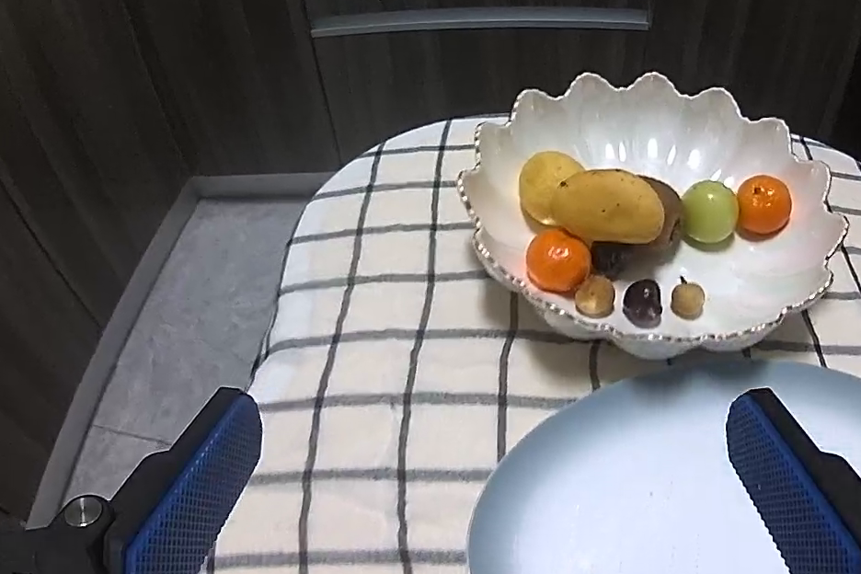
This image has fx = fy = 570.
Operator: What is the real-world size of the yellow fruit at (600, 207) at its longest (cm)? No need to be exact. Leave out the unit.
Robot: 8
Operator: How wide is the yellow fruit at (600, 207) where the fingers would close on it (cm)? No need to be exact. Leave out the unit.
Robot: 5
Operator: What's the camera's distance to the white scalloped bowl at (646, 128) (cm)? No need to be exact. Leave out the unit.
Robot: 50
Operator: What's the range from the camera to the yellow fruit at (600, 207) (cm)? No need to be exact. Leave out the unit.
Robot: 37
